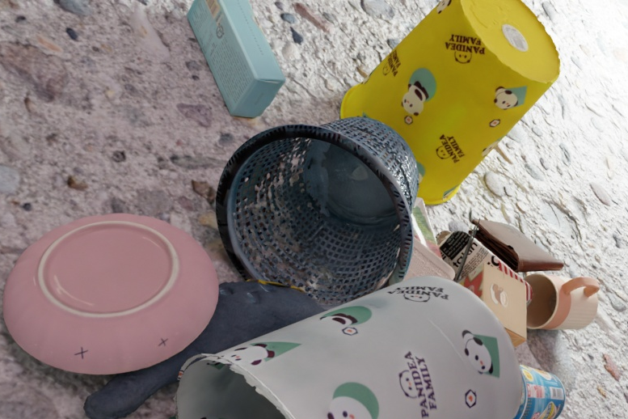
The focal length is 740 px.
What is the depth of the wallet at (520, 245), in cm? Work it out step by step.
Endpoints: (473, 218), (545, 271)
Physical size ~ 13.6 cm
Size in pixels = sqrt((545 - 473)**2 + (271 - 218)**2) = 89 px
Distance from the camera = focal length * physical size / size in pixels = 740 * 13.6 / 89 = 113.1 cm
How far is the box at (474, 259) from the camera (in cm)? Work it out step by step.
Endpoints: (441, 232), (526, 302)
Physical size ~ 15.9 cm
Size in pixels = sqrt((526 - 441)**2 + (302 - 232)**2) = 110 px
Distance from the camera = focal length * physical size / size in pixels = 740 * 15.9 / 110 = 107.0 cm
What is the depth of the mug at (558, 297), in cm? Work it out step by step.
Endpoints: (528, 304), (598, 304)
Physical size ~ 10.5 cm
Size in pixels = 598 - 528 = 70 px
Distance from the camera = focal length * physical size / size in pixels = 740 * 10.5 / 70 = 111.0 cm
